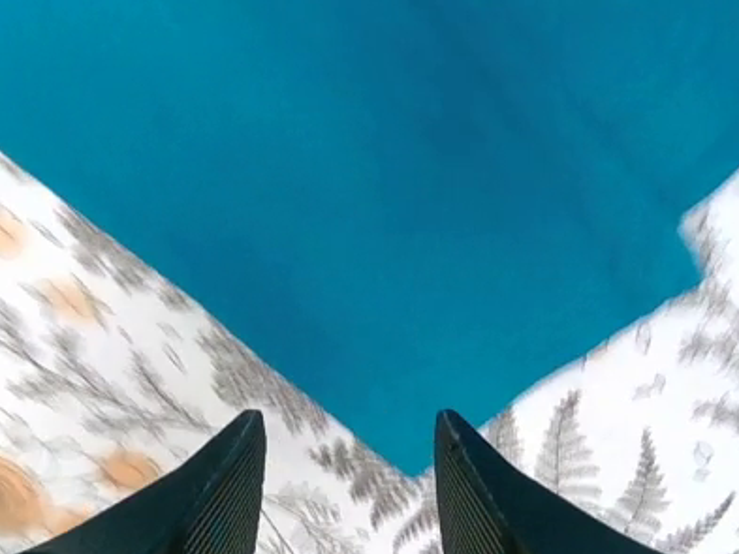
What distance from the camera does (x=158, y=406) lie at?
0.238 m

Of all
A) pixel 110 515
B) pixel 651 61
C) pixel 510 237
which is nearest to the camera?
pixel 110 515

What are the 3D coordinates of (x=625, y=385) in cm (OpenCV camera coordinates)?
(8.0, 3.4, 23.0)

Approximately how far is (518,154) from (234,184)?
76 mm

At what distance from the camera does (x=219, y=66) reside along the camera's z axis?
0.190m

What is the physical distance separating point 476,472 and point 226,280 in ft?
0.418

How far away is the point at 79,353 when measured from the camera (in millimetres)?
230

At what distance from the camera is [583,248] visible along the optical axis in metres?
0.209

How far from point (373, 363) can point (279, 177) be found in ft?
0.212

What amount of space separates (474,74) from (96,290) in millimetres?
125

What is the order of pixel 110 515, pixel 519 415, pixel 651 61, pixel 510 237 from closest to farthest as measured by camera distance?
pixel 110 515
pixel 651 61
pixel 510 237
pixel 519 415

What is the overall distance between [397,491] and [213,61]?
150mm

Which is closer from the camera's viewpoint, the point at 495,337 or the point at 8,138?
the point at 8,138

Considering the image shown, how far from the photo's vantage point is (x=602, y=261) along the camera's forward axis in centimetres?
21.1

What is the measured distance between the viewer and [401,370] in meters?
0.229

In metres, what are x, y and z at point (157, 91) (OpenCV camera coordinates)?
(-0.055, -0.048, 0.193)

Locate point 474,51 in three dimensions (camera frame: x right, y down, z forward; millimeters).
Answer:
(26, -55, 187)

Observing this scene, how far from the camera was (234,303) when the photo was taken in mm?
220

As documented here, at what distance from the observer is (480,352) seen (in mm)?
225

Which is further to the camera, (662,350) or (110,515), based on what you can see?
(662,350)

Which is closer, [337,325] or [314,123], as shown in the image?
[314,123]

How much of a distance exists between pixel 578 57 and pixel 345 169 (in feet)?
0.213

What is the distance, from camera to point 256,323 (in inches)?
8.76
